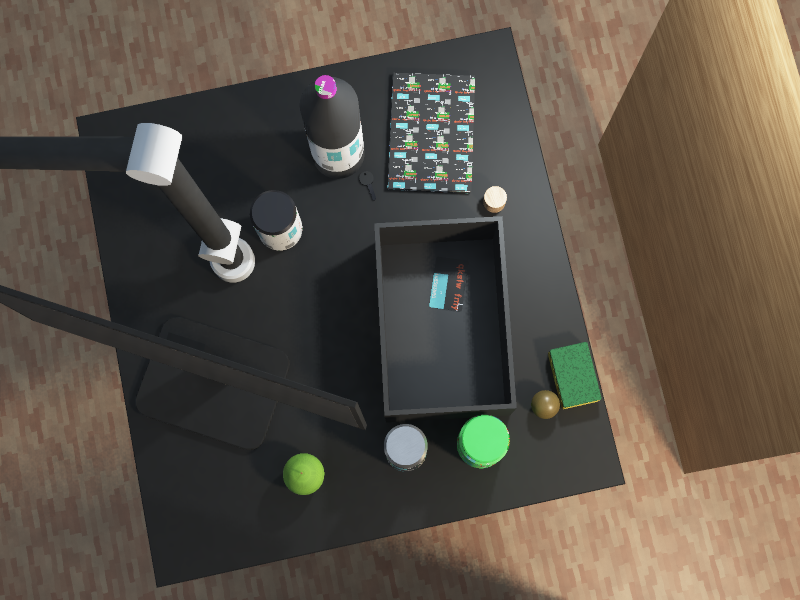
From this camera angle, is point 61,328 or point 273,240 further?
point 273,240

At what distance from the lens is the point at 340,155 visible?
183.7 centimetres

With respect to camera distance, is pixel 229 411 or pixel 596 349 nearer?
pixel 229 411

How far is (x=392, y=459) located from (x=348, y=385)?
0.19 meters

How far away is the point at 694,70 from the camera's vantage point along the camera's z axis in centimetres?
201.3

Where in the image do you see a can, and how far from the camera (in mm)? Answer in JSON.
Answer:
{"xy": [405, 447], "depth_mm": 1748}

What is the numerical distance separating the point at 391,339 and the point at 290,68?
1211 mm

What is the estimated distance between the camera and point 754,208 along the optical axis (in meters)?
1.86

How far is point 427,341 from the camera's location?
1.90 m

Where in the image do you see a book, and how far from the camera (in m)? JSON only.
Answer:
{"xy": [431, 133], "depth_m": 1.957}

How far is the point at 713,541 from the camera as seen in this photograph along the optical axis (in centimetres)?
266.7

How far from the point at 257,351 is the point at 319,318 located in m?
0.11

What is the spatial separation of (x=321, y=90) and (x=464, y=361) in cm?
51.0

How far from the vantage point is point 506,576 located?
2656mm

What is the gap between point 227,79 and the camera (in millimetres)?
2891

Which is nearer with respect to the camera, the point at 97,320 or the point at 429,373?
the point at 97,320

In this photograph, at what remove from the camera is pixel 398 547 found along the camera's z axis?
8.761 feet

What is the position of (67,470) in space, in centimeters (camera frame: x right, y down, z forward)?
(-77.4, 39.7, 271.0)

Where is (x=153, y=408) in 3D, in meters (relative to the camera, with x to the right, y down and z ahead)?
(-0.397, 0.175, 1.874)
